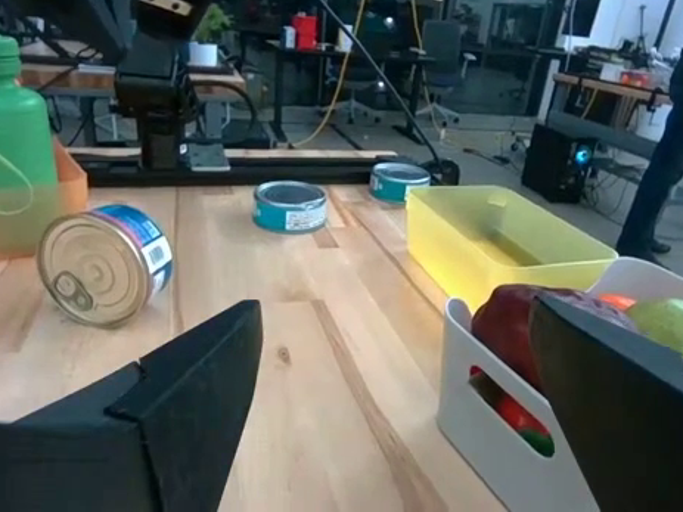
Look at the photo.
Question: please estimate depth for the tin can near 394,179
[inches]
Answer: Approximately 25.7 inches.

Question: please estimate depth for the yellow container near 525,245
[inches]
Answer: Approximately 20.3 inches.

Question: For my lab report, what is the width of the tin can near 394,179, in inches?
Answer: roughly 3.2 inches

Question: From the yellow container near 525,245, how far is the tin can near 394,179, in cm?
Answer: I'd say 21.0 centimetres.

